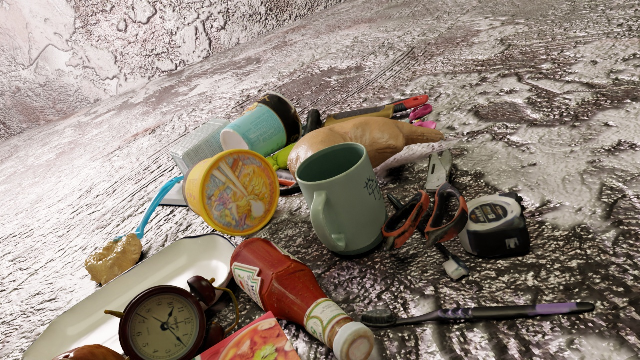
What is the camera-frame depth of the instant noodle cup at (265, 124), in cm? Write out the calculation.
Opposite edges: (224, 150), (285, 98)
Real span across the line of sight ≈ 14.5 cm
Span in the image = √((285 - 224)² + (150 - 98)²) = 80 px
Focal length ≈ 460 px
Distance = focal length · real span / span in the image = 460 · 14.5 / 80 = 83.4 cm
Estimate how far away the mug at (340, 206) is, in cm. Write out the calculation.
Opposite edges: (326, 148), (363, 253)
Real span across the line of sight ≈ 12.3 cm
Span in the image = √((363 - 326)² + (253 - 148)²) = 111 px
Distance = focal length · real span / span in the image = 460 · 12.3 / 111 = 51.0 cm
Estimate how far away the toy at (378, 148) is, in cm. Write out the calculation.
Opposite edges: (290, 151), (444, 136)
Real span across the line of sight ≈ 21.6 cm
Span in the image = √((444 - 290)² + (151 - 136)²) = 155 px
Distance = focal length · real span / span in the image = 460 · 21.6 / 155 = 64.1 cm
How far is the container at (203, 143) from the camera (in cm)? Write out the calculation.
Opposite edges: (172, 158), (230, 122)
Real span across the line of sight ≈ 12.8 cm
Span in the image = √((230 - 172)² + (158 - 122)²) = 68 px
Distance = focal length · real span / span in the image = 460 · 12.8 / 68 = 86.6 cm
